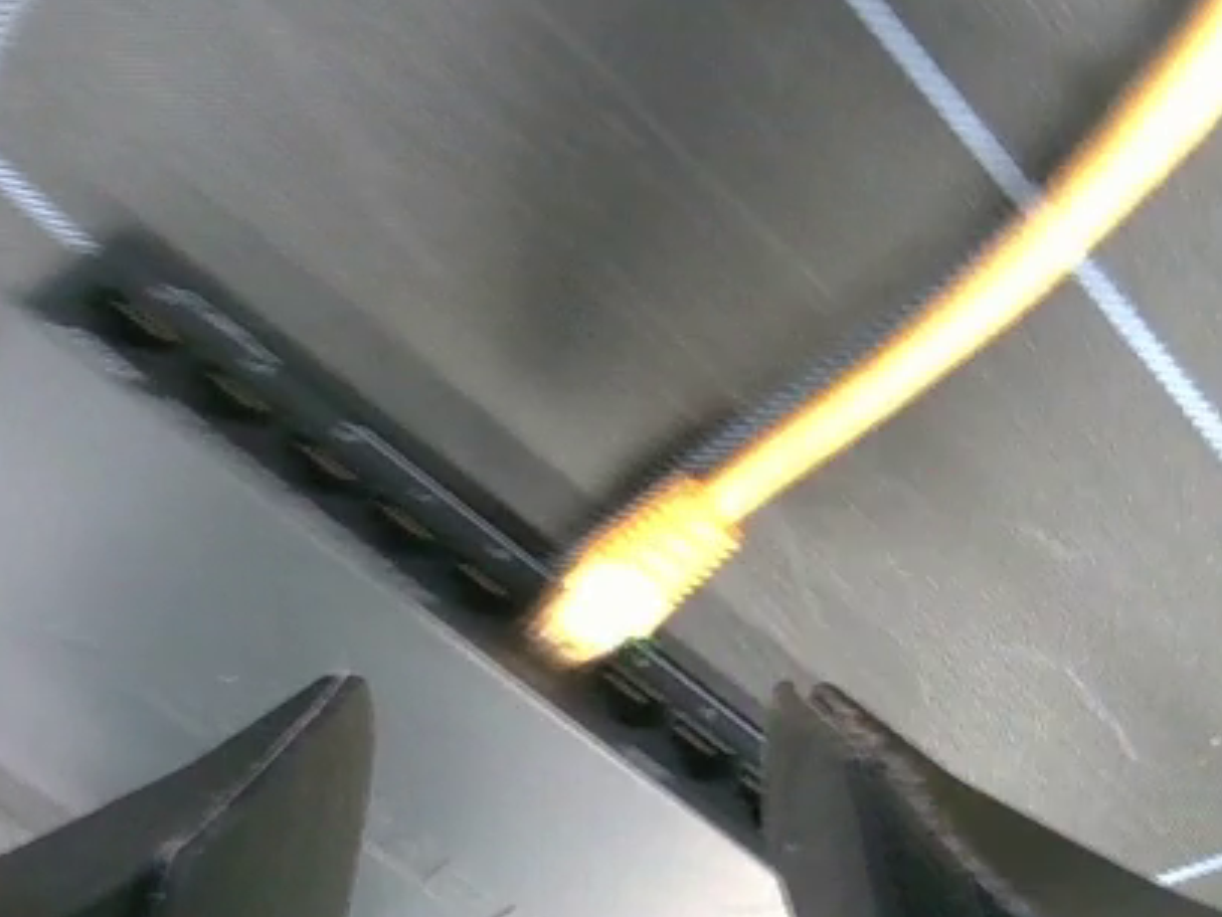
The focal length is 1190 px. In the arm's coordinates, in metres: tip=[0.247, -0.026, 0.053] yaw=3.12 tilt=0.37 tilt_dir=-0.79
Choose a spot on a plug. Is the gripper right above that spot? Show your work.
Plug: pixel (635, 580)
Where the gripper would land: (620, 591)
Error right in the picture ≈ 0.002 m
Error up in the picture ≈ 0.002 m
Picture right, in the arm's axes = (cos(yaw), sin(yaw)) = (cos(3.12), sin(3.12)) = (-1.000, 0.022)
Picture up, in the arm's axes = (-sin(yaw), cos(yaw)) = (-0.022, -1.000)
Move = error right × picture right + error up × picture up = 0.002 × (-1.000, 0.022) + 0.002 × (-0.022, -1.000) = (-0.002, -0.002) m
Target = tip + move = (0.247, -0.026) + (-0.002, -0.002) = (0.245, -0.028) m
Length of the move = √((-0.002)² + (-0.002)²) = 0.003 m
Lined up (within 0.02 m)? 0.003 < 0.02, so yes
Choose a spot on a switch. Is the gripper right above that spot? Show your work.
Switch: pixel (230, 625)
Where the gripper would land: (620, 591)
Error right in the picture ≈ -0.058 m
Error up in the picture ≈ -0.011 m
Picture right, in the arm's axes = (cos(yaw), sin(yaw)) = (cos(3.12), sin(3.12)) = (-1.000, 0.022)
Picture up, in the arm's axes = (-sin(yaw), cos(yaw)) = (-0.022, -1.000)
Move = error right × picture right + error up × picture up = -0.058 × (-1.000, 0.022) + (-0.011) × (-0.022, -1.000) = (0.058, 0.010) m
Target = tip + move = (0.247, -0.026) + (0.058, 0.010) = (0.305, -0.016) m
Length of the move = √(0.058² + 0.010²) = 0.059 m
Lined up (within 0.02 m)? 0.059 ≥ 0.02, so no
